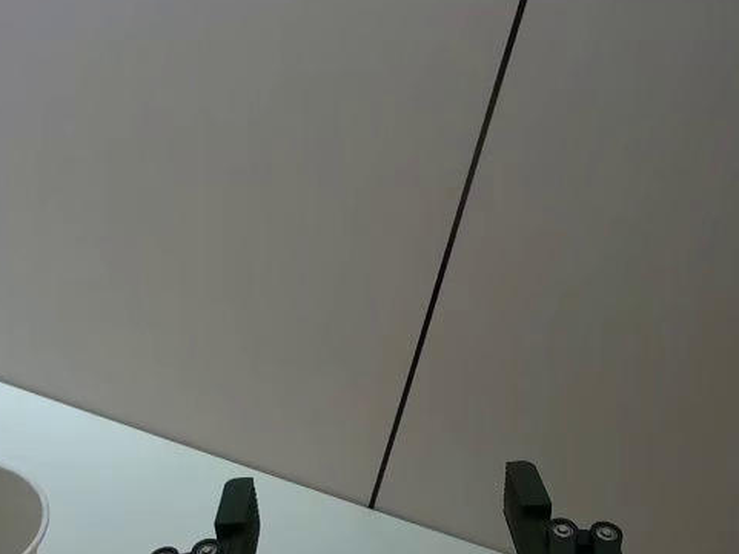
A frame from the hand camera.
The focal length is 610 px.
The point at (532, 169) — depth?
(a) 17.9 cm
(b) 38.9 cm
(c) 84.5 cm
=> b
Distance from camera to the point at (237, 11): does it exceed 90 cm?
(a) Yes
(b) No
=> b
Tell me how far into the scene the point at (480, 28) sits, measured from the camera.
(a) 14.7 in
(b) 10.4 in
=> a
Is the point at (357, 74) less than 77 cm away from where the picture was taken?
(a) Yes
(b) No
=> a
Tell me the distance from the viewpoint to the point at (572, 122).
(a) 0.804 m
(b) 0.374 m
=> b
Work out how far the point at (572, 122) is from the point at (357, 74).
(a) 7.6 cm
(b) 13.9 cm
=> b
